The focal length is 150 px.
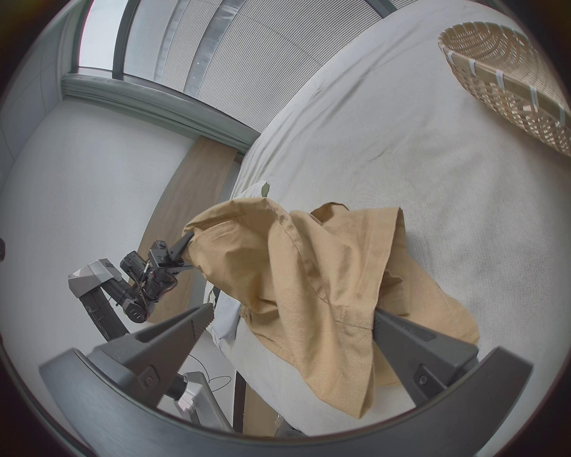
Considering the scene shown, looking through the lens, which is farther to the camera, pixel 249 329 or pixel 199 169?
pixel 199 169

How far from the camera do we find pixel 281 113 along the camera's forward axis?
2.953ft

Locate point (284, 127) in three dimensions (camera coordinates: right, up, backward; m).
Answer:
(-0.003, 0.494, -0.668)

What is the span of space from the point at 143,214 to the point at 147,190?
7.76 inches

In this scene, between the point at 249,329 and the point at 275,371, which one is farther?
the point at 249,329

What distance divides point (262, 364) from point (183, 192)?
1132 mm

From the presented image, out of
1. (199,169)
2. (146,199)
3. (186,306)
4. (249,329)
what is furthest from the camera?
(199,169)

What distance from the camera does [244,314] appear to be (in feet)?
1.140

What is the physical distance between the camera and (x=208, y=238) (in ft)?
0.825

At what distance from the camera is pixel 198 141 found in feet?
3.786

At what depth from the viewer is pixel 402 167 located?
0.168 m

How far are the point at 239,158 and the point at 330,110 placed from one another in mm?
1237

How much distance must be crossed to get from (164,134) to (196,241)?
1513mm

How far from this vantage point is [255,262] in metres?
0.261

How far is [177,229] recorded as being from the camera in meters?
0.886

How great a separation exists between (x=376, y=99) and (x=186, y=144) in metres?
1.527

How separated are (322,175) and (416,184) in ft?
0.628

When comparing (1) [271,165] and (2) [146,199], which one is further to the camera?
(2) [146,199]

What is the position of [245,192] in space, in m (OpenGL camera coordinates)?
(-0.170, 0.158, -0.637)

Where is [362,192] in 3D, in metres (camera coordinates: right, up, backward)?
(0.117, 0.055, -0.216)

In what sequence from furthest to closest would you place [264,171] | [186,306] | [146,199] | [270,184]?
[146,199]
[186,306]
[264,171]
[270,184]

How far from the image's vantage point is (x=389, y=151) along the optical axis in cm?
18.9

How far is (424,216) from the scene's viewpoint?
133mm
